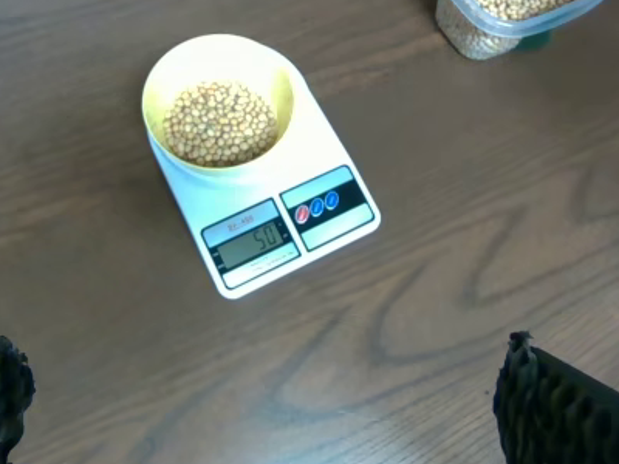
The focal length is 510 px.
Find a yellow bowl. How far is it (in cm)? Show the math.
Pixel: (214, 58)
Endpoints: (143, 105), (293, 105)
Size in pixels = 293 − 143 = 150 px
True size ≈ 11.8 cm
Depth = focal length × true size ÷ size in pixels = 510 × 11.8 ÷ 150 = 40.1 cm
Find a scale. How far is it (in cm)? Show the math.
Pixel: (280, 209)
Endpoints: (192, 38), (305, 265)
Size in pixels = √((305 − 192)² + (265 − 38)²) = 254 px
True size ≈ 20.6 cm
Depth = focal length × true size ÷ size in pixels = 510 × 20.6 ÷ 254 = 41.4 cm
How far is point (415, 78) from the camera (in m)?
0.50
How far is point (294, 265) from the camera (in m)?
0.41
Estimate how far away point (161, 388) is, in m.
0.39
